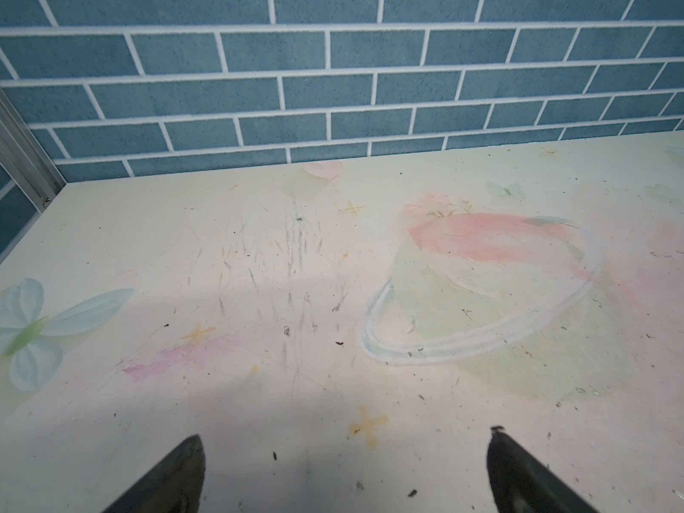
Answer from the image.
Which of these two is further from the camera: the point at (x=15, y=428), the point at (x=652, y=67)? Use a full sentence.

Of the point at (x=15, y=428) and the point at (x=652, y=67), the more distant from the viewpoint is the point at (x=652, y=67).

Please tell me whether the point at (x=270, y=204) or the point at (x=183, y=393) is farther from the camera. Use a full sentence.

Between the point at (x=270, y=204) and the point at (x=183, y=393), the more distant from the lens is the point at (x=270, y=204).

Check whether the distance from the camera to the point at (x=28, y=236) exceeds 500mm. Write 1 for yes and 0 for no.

0

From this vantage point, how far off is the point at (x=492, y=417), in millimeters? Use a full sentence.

The point at (x=492, y=417) lies at roughly 170mm from the camera.

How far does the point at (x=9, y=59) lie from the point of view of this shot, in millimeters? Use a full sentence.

Relative to the camera, the point at (x=9, y=59) sits at a depth of 317mm.

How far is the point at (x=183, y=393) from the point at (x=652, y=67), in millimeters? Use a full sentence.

From the point at (x=183, y=393) to the point at (x=652, y=67) it is 738mm.

